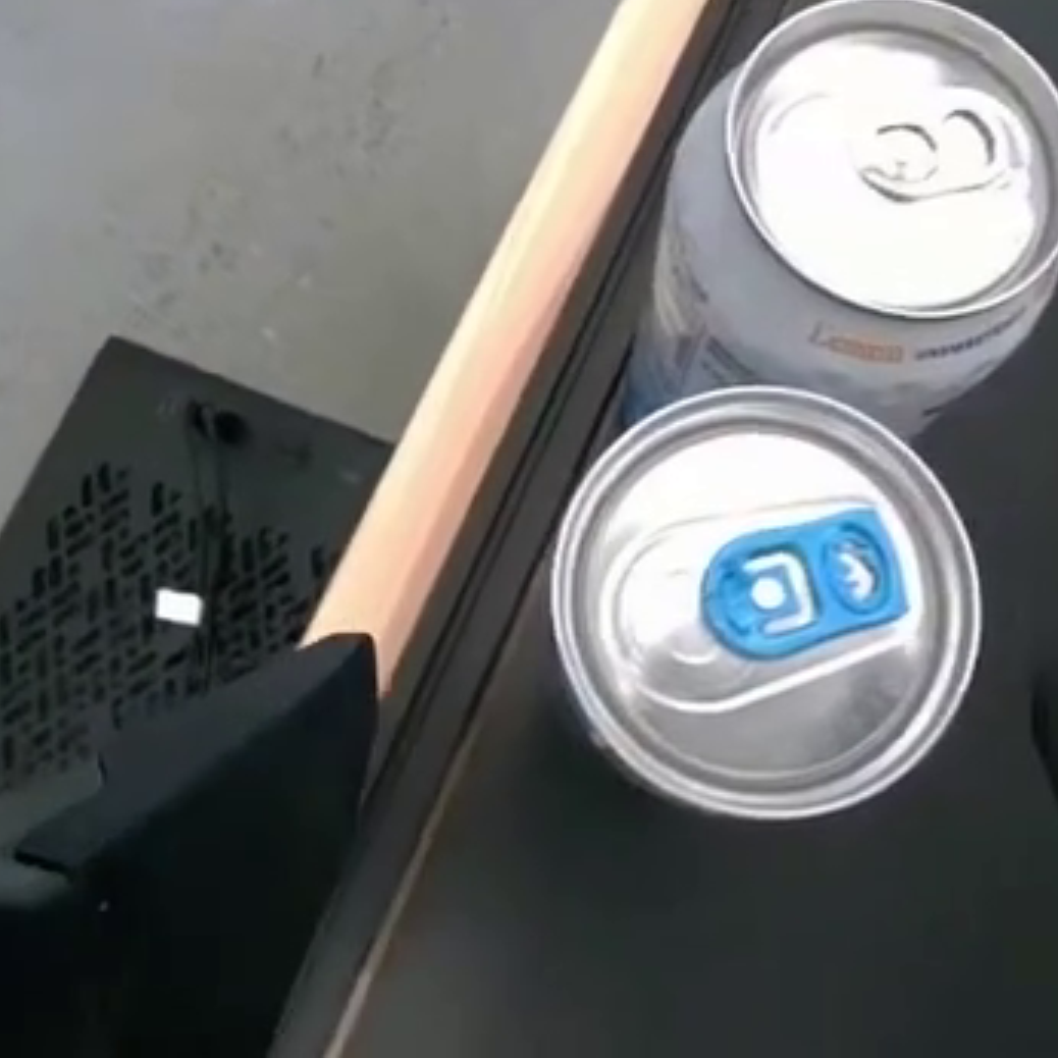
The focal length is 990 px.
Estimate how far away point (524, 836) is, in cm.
23.3
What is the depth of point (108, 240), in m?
1.115
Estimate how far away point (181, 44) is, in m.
1.177
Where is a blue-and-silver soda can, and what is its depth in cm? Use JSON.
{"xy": [765, 579], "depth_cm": 11.6}
